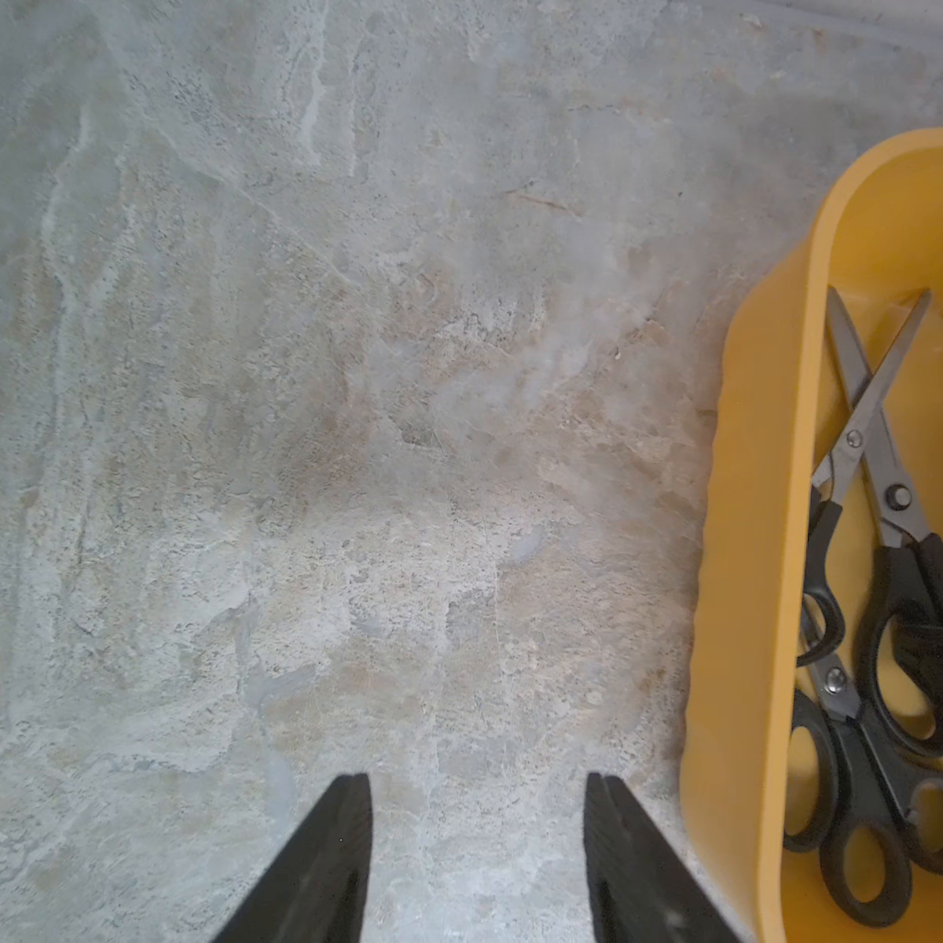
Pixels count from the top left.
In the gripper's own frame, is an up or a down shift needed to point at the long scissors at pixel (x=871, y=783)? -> Shift down.
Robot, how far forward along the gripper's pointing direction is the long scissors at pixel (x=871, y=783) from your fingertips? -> About 2.5 in along the axis.
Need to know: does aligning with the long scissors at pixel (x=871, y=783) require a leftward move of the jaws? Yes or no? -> No.
